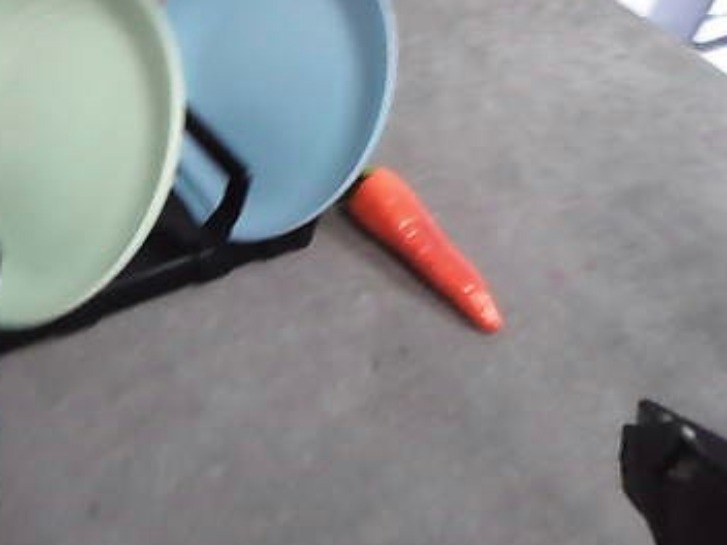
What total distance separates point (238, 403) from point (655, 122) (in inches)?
21.35

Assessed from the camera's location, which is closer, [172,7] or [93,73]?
[93,73]

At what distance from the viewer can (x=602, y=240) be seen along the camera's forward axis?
721mm

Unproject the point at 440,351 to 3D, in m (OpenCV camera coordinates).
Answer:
(0.048, 0.049, 0.586)

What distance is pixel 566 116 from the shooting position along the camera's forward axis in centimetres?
84.3

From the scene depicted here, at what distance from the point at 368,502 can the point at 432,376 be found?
104mm

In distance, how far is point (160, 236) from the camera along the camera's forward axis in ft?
1.893

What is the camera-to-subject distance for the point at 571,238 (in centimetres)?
71.2

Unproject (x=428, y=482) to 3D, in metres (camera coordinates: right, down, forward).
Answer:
(0.034, 0.111, 0.504)

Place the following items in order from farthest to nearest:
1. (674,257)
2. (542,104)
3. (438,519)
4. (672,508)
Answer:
(542,104), (674,257), (438,519), (672,508)

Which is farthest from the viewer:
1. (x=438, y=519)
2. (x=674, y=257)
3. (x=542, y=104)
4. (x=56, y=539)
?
(x=542, y=104)

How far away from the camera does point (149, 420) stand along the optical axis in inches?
19.24

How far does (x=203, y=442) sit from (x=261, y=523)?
0.055 meters

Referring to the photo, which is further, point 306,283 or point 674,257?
point 674,257

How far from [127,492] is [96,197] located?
0.512ft

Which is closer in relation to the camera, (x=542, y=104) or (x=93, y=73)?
(x=93, y=73)

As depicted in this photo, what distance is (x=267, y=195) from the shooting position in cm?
57.7

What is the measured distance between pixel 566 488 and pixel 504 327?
0.399 ft

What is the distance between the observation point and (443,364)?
577 mm

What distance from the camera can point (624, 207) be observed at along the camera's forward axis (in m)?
0.762

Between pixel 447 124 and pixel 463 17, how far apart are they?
0.200 meters

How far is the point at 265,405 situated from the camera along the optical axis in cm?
51.2

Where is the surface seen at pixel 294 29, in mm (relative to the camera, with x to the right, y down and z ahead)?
(-44, -155, 593)
